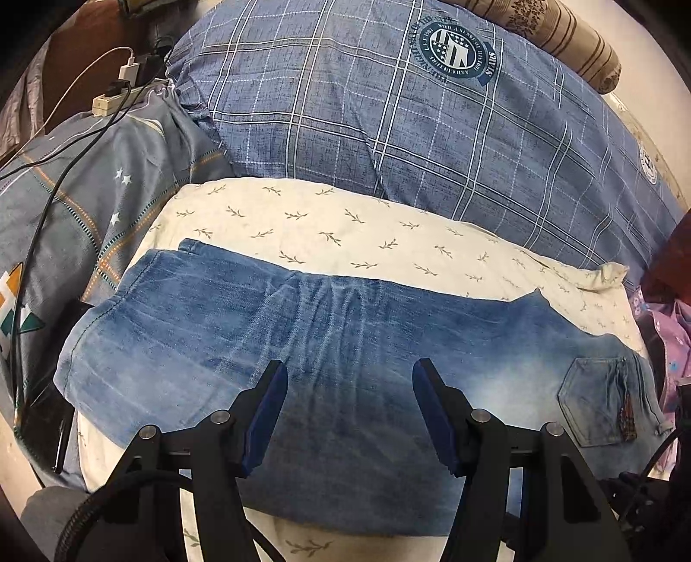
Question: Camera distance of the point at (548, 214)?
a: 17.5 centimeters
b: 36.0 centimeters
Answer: b

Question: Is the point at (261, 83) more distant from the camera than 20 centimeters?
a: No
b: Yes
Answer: b

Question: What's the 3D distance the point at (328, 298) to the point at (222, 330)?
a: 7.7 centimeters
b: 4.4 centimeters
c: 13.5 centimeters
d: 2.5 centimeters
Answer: a

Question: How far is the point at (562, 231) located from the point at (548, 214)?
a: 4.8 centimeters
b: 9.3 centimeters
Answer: a

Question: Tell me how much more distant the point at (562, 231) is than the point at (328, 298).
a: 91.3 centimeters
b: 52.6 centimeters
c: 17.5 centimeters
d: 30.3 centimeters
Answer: c

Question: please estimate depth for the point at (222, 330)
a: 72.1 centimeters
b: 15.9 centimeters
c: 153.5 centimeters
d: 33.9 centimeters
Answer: b

